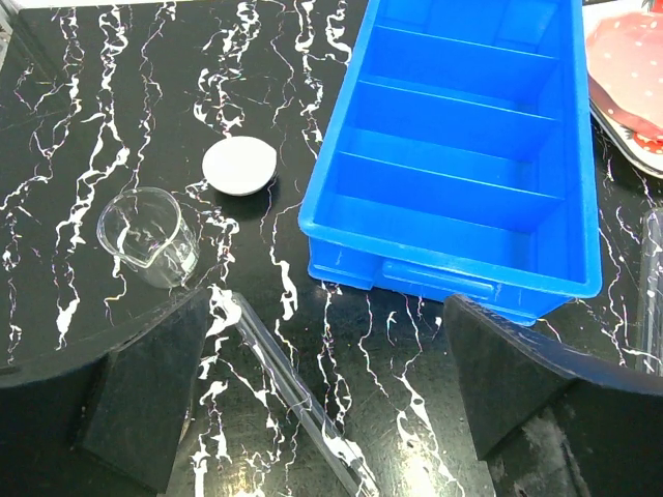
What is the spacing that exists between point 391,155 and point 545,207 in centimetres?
14.7

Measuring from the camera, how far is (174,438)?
118mm

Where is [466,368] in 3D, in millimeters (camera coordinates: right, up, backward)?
(42, -37, -127)

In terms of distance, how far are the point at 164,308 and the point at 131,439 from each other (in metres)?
0.041

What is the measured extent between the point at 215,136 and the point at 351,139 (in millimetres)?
137

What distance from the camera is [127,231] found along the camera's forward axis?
1.105 ft

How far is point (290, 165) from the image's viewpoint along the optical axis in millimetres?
393

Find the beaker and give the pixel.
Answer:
(150,236)

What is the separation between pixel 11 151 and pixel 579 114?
51.4cm

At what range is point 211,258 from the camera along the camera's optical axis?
1.137 ft

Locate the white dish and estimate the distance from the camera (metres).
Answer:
(239,166), 0.374 metres

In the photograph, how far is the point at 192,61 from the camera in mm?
454

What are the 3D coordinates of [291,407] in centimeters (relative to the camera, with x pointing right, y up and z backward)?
(-3.0, -11.4, -29.6)

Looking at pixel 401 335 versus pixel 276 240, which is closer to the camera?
pixel 401 335

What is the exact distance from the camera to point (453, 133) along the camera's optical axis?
0.385 metres

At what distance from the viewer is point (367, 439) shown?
0.944ft

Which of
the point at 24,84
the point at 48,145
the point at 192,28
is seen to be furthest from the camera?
the point at 192,28

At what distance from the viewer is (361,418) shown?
0.294 m

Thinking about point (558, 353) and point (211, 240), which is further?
point (211, 240)
